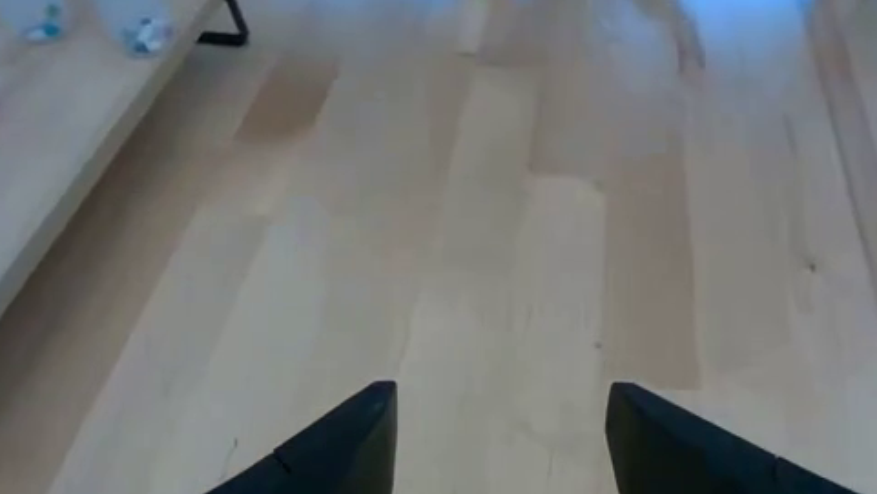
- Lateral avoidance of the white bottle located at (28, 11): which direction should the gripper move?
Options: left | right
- right
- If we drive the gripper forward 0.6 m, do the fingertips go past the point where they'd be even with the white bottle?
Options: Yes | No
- Yes
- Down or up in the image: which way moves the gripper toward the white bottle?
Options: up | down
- up
